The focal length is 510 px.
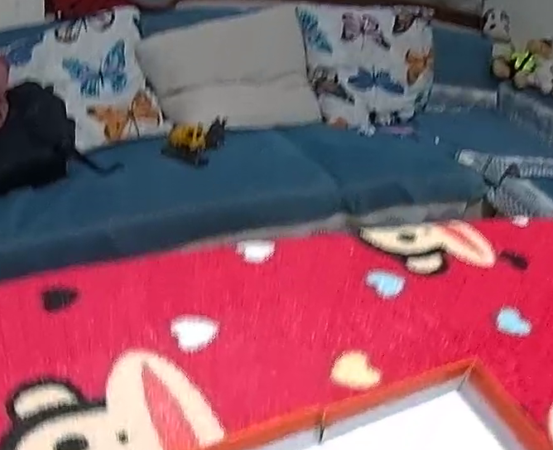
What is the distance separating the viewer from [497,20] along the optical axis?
227.7 centimetres

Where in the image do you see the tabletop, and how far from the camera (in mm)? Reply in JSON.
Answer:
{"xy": [210, 295], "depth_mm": 385}

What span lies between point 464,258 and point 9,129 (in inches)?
47.37

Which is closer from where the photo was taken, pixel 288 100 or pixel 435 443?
pixel 435 443

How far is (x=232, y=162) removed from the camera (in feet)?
4.66

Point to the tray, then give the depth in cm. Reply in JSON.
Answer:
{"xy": [507, 417], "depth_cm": 27.9}

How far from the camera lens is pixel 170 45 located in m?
1.59

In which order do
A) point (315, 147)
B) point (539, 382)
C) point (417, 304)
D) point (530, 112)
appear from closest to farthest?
point (539, 382), point (417, 304), point (315, 147), point (530, 112)

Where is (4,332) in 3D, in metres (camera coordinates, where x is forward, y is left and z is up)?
(0.334, 0.202, -0.067)

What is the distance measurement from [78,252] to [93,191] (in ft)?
0.69

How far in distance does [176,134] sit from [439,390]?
1.29m

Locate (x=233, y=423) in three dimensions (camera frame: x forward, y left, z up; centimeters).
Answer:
(28.4, 2.6, -11.7)

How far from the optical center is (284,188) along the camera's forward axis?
1305mm

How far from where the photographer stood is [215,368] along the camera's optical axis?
1.057 ft

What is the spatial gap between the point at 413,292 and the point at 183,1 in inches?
70.83

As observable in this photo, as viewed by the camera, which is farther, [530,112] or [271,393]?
[530,112]

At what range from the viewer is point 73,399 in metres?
0.29

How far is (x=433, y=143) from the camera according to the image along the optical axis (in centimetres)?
174.4

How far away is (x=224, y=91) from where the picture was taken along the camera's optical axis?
1.67 meters
